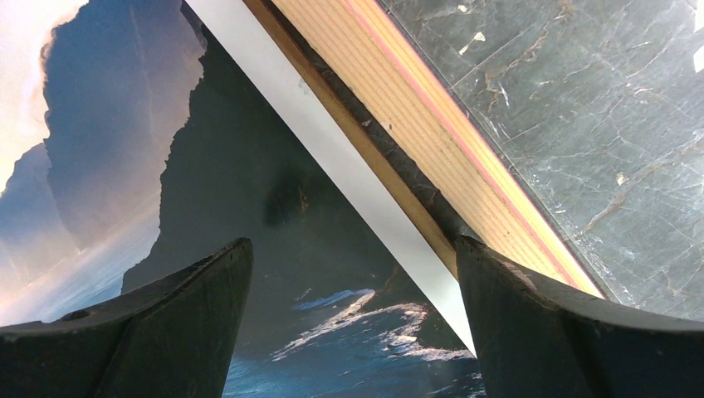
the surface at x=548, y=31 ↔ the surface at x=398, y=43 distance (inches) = 1.8
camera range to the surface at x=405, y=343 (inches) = 7.2
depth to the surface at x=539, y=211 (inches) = 5.5
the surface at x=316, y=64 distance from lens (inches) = 4.9
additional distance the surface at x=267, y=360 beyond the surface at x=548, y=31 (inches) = 3.7
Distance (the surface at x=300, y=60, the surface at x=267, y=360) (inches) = 6.5
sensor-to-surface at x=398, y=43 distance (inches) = 4.6
